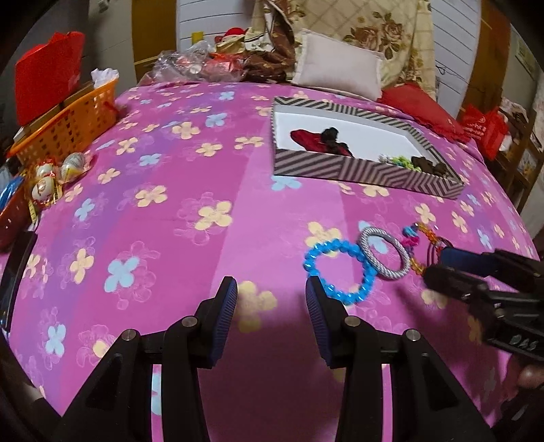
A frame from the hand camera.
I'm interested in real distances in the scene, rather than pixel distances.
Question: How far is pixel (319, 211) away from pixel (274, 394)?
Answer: I'd say 6.8in.

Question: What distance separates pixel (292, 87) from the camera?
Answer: I'd say 22.1in.

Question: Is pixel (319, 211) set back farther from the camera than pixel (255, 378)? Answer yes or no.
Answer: yes

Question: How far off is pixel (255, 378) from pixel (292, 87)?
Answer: ~28.2in

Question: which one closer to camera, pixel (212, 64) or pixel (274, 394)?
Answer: That would be pixel (274, 394).

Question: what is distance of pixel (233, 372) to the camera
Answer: Estimated at 4.5in.

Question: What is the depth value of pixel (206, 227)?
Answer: 7.5in or so.

